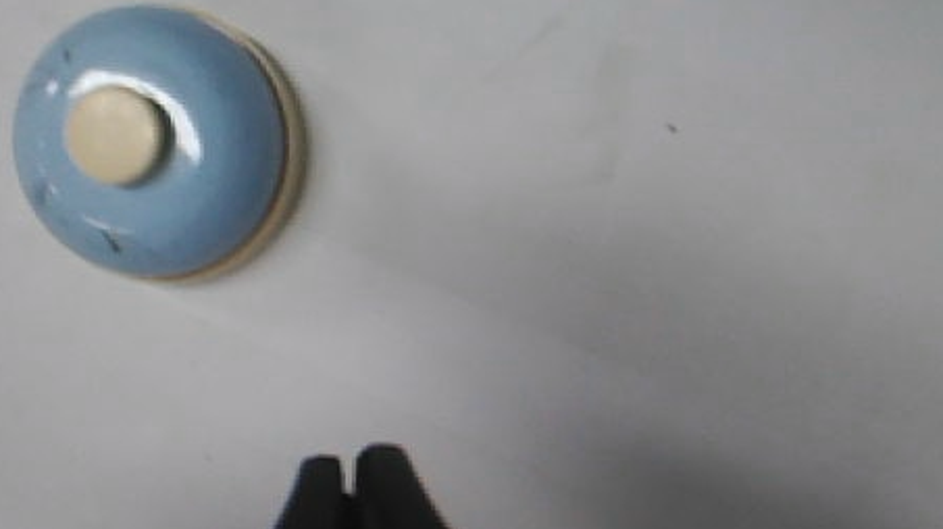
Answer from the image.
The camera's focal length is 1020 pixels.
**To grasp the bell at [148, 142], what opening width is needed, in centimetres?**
6.3cm

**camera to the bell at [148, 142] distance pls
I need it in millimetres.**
204mm

